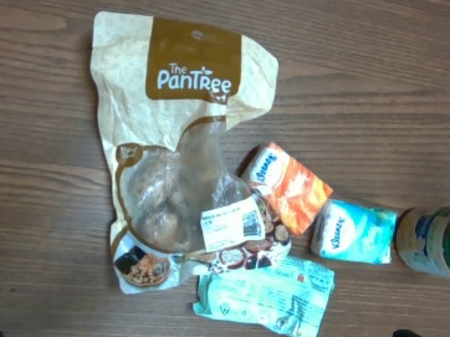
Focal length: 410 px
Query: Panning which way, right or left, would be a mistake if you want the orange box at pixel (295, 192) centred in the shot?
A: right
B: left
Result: B: left
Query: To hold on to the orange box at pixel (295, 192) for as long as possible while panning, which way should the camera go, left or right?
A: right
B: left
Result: A: right
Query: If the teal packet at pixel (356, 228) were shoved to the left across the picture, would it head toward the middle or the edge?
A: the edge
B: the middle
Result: B: the middle
